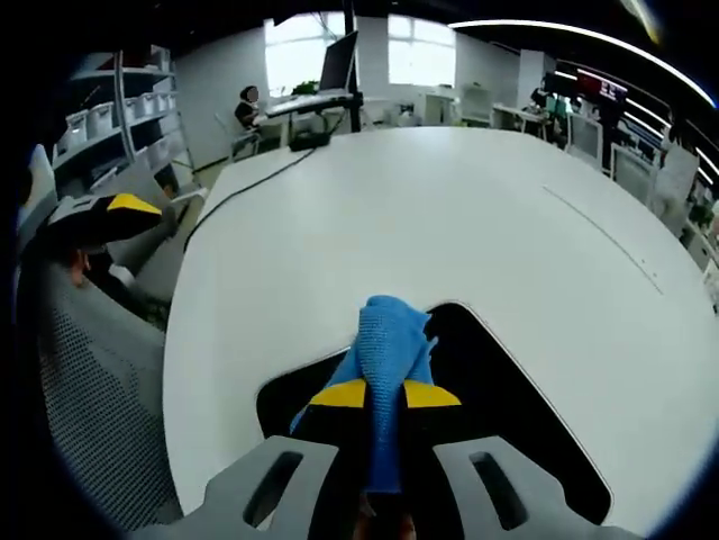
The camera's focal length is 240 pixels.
the spot at pixel (243, 357) depth: 14.1 centimetres
the spot at pixel (488, 146) depth: 49.4 centimetres
the spot at pixel (387, 318) depth: 11.8 centimetres
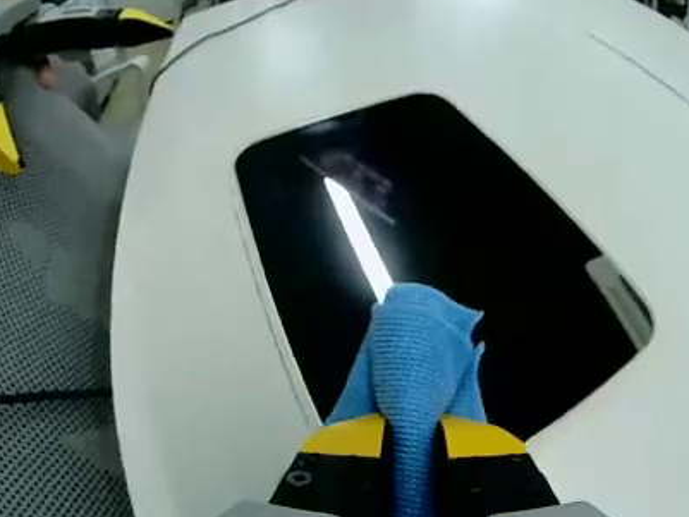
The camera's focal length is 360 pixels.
the spot at pixel (609, 440) depth: 10.6 centimetres
the spot at pixel (225, 509) depth: 11.4 centimetres
the spot at pixel (528, 181) depth: 18.5 centimetres
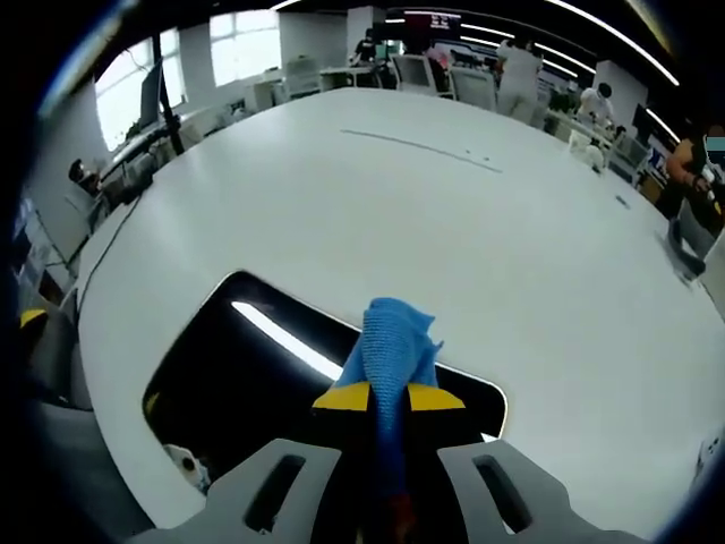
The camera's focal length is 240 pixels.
the spot at pixel (517, 149) depth: 40.0 centimetres
the spot at pixel (344, 404) depth: 8.3 centimetres
the spot at pixel (361, 149) depth: 32.6 centimetres
